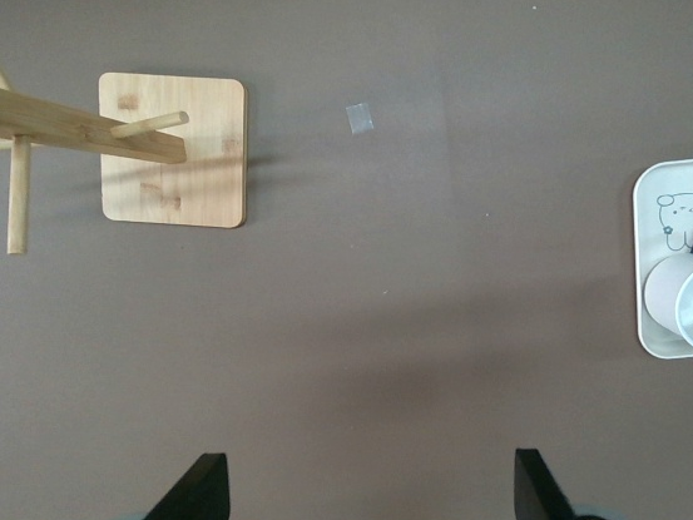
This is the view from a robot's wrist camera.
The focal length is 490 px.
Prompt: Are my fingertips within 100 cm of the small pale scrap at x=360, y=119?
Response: Yep.

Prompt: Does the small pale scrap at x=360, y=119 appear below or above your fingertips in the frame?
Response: Above.

